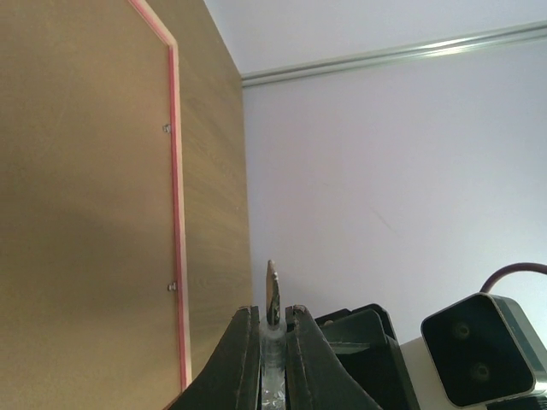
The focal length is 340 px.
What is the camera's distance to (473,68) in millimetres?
769

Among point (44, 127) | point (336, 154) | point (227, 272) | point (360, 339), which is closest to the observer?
point (360, 339)

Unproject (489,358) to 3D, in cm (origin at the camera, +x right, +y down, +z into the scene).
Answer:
(9.6, 6.6, 14.6)

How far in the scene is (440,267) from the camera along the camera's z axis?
70.3 centimetres

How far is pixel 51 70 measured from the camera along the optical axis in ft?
0.755

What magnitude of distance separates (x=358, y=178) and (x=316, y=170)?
0.100 meters

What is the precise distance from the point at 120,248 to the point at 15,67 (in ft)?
0.486

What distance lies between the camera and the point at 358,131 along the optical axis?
80.3 centimetres

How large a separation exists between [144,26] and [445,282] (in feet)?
2.294

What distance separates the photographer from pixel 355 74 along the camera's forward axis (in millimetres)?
834

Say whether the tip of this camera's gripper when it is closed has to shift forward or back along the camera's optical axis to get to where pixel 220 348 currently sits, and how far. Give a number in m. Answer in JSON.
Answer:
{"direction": "back", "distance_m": 0.025}

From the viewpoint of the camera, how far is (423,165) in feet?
2.471

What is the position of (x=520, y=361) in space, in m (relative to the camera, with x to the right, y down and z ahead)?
(0.101, 0.063, 0.136)

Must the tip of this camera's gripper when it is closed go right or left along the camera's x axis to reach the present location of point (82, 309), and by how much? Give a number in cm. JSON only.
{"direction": "left", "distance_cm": 13.5}

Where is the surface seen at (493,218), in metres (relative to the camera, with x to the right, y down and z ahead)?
(0.467, 0.020, 0.700)

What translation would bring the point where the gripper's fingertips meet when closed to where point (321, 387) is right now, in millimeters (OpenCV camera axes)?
(8, -4, -39)

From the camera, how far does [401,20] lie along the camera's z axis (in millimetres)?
705

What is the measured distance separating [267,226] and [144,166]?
0.488 metres

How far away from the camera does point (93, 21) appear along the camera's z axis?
0.920 feet

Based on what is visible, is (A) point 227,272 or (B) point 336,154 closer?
(A) point 227,272

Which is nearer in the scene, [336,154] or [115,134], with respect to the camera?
[115,134]

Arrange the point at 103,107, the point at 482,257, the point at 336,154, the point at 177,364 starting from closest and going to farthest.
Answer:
the point at 103,107 < the point at 177,364 < the point at 482,257 < the point at 336,154

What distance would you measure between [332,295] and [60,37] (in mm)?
656

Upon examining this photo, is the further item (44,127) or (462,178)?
(462,178)

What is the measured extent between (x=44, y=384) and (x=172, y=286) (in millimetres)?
169

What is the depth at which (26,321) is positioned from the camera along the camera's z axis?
19.2cm

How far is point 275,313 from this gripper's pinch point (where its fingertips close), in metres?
0.019
